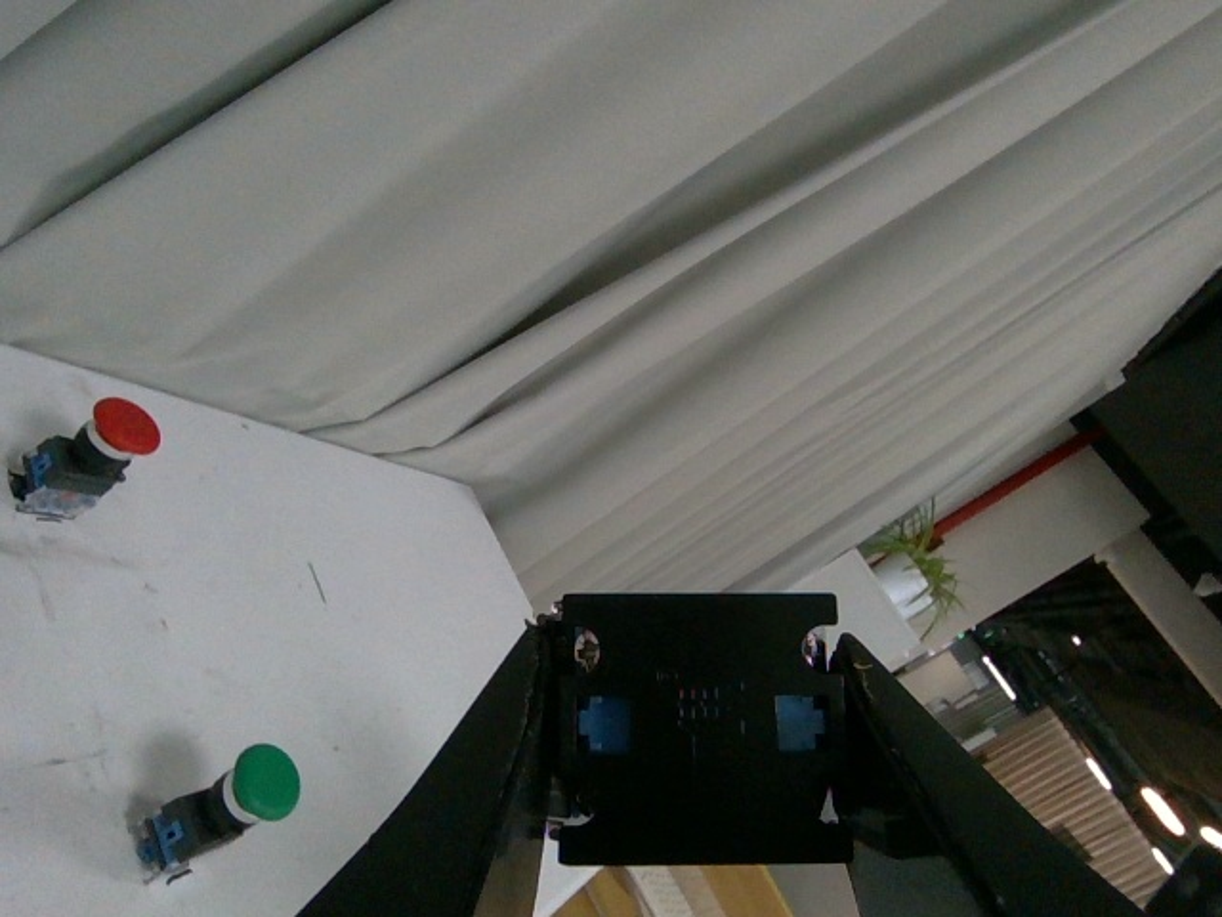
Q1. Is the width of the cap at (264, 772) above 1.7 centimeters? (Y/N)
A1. Y

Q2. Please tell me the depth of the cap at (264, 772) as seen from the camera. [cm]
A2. 36.7 centimeters

